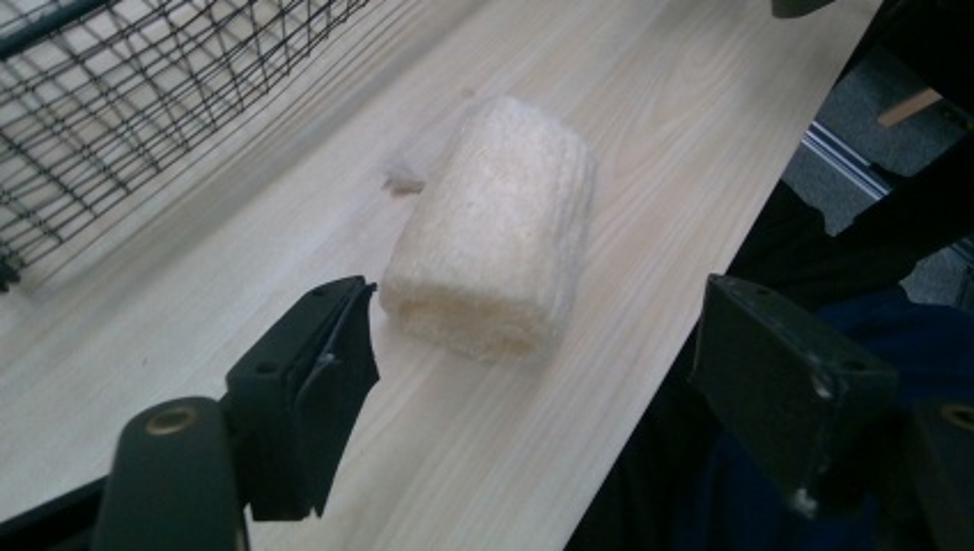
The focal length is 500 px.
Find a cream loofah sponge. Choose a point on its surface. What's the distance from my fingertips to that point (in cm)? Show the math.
Where the fingertips would meet: pixel (529, 308), depth ~ 11.4 cm
Cream loofah sponge: pixel (485, 265), depth ~ 14.6 cm
Forward = object depth - fingertip depth = 14.6 - 11.4 = 3.2 cm
Right of the fingertips ~ -1.0 cm
Down from the fingertips ~ -1.1 cm
Straight-line distance = sqrt(forward**2 + right**2 + down**2) = sqrt(3.2**2 + (-1.0)**2 + (-1.1)**2) = 3.5 cm
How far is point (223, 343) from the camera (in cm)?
18.2
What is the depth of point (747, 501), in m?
0.240
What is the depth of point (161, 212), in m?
0.191
